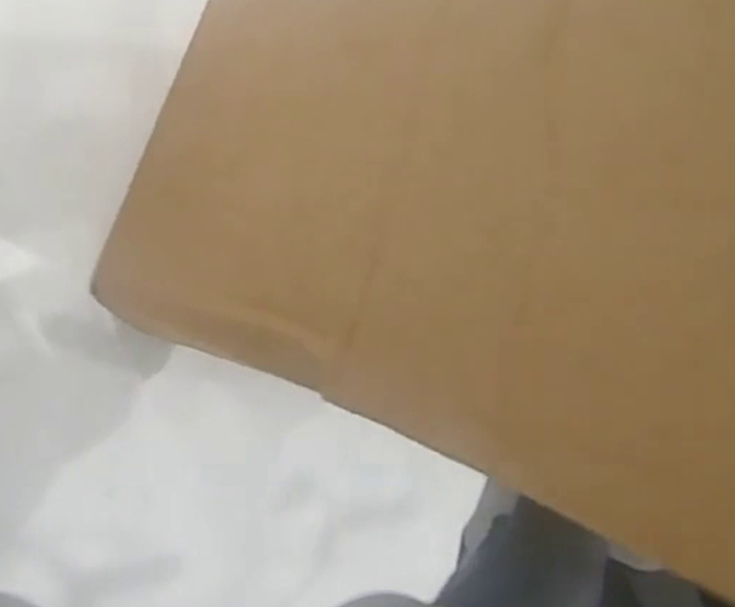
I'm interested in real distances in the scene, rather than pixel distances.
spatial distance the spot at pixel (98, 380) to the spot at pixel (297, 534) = 8.6 centimetres.
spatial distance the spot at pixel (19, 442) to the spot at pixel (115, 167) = 6.6 centimetres.
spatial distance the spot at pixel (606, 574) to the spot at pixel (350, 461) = 13.7 centimetres.
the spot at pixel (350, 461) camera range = 22.4 centimetres.
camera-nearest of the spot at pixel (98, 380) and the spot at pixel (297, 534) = The spot at pixel (98, 380).
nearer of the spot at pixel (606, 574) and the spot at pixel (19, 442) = The spot at pixel (606, 574).
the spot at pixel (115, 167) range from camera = 14.8 centimetres.
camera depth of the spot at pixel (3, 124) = 12.7 centimetres.
